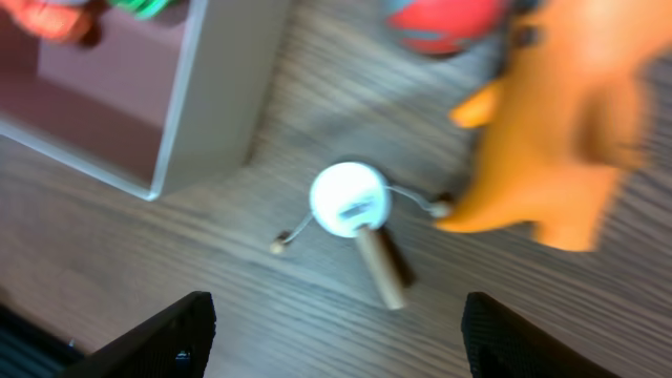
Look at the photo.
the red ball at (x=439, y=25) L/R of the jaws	right
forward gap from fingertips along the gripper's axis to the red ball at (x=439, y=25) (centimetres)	10.1
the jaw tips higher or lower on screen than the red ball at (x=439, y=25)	lower
